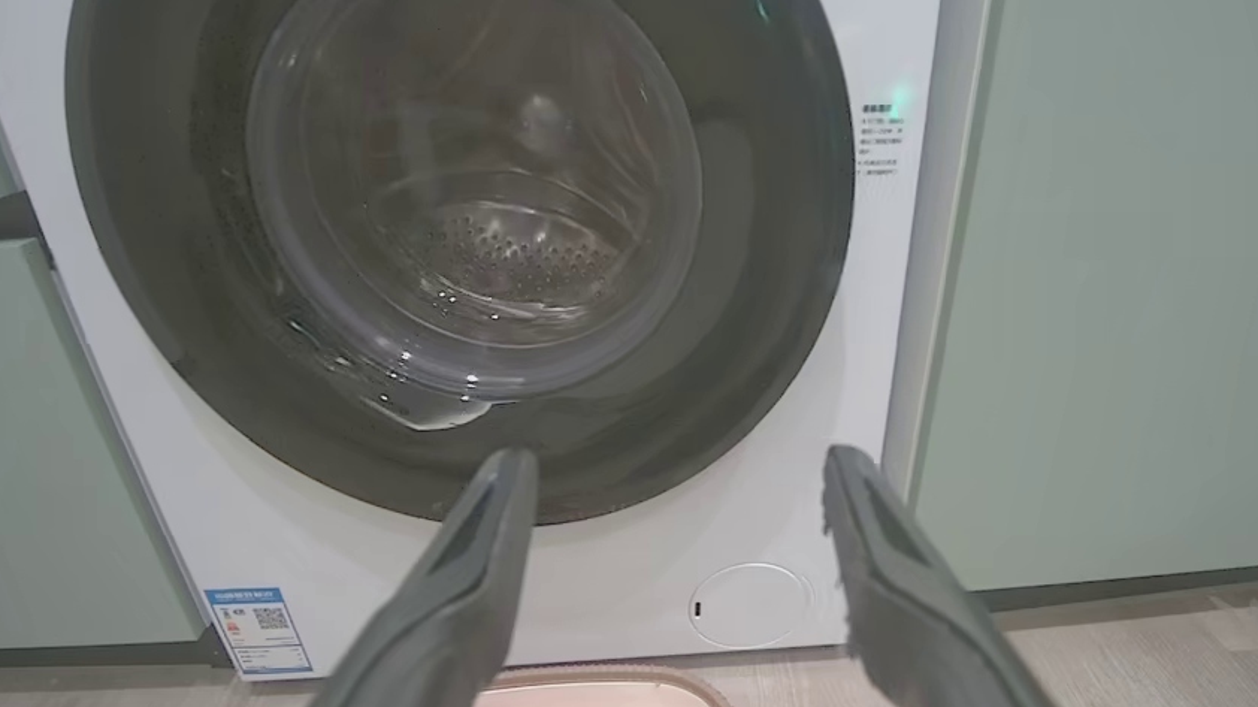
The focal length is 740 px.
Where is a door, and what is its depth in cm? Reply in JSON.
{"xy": [782, 166], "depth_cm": 46.3}
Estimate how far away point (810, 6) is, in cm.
41.9
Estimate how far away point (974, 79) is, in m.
0.49
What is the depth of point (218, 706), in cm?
71.3
